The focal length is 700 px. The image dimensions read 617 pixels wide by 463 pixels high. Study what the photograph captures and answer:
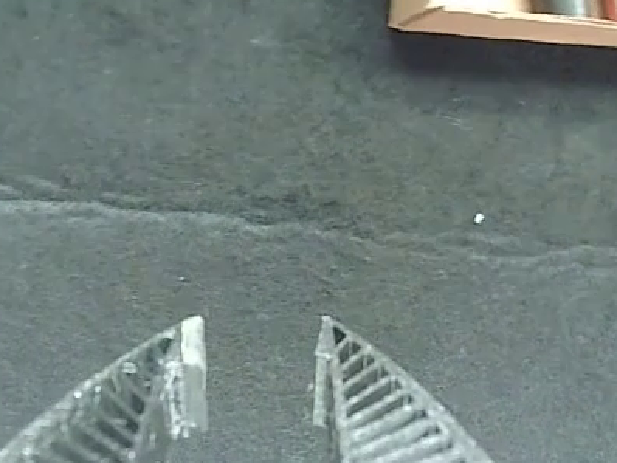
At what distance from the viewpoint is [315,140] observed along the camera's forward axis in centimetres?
23.7

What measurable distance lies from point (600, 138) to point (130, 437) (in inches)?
8.16

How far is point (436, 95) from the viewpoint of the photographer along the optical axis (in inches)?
9.50

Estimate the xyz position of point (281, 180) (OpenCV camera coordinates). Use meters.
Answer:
(-0.009, -0.017, 0.237)

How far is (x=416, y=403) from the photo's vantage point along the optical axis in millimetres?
108

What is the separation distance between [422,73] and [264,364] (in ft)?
0.369

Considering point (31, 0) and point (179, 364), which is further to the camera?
point (31, 0)

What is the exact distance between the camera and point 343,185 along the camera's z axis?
24.1 centimetres

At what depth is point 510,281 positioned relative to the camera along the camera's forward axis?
25.1 cm

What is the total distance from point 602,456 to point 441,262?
9.7 centimetres

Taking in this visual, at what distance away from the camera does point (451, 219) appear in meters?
0.248

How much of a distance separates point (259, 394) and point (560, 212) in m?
0.122

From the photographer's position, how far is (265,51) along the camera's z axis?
0.231 meters

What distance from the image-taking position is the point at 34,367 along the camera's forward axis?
0.229 m

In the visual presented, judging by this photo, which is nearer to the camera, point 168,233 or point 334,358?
point 334,358

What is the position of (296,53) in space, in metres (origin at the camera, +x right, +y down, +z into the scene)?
(-0.004, -0.058, 0.233)

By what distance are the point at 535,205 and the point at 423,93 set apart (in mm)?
55

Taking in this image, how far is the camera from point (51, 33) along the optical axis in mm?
217

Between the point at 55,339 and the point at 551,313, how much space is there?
172 millimetres

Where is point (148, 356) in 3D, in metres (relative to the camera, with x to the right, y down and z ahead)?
(-0.027, 0.021, 0.115)
